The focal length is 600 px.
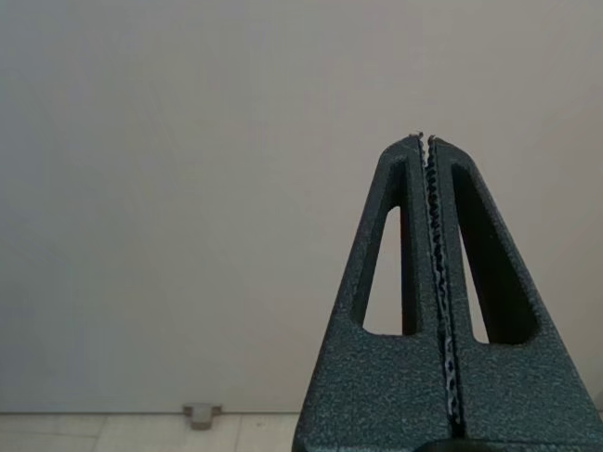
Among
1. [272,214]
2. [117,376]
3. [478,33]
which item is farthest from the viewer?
[117,376]

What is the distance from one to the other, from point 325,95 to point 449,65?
116mm

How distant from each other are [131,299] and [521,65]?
0.52 meters

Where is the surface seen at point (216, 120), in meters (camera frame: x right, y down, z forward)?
(-0.080, -0.102, 0.580)

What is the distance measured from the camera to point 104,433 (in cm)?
89.9

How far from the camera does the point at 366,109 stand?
0.56 meters

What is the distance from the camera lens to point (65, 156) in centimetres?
62.3

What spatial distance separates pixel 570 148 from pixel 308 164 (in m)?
0.26

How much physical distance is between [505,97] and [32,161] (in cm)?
47.2

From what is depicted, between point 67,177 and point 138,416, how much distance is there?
42.2 centimetres

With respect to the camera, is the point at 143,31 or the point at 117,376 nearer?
the point at 143,31

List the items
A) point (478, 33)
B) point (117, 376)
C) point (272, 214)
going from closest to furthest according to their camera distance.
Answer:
point (478, 33) < point (272, 214) < point (117, 376)

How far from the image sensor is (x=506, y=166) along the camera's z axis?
0.59m

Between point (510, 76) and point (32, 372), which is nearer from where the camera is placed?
point (510, 76)

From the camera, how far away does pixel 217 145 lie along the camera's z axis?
1.966 ft

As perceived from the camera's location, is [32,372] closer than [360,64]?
No

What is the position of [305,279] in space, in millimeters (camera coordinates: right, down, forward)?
(6, 62, 712)

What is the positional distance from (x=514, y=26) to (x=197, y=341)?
540mm

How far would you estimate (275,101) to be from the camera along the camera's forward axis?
561 millimetres

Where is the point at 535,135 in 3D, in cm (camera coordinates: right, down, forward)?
(22.9, -8.8, 56.2)

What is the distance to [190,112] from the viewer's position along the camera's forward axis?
57.7 centimetres

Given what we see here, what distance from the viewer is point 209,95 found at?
1.846ft

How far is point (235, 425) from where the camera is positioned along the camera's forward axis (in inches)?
34.88
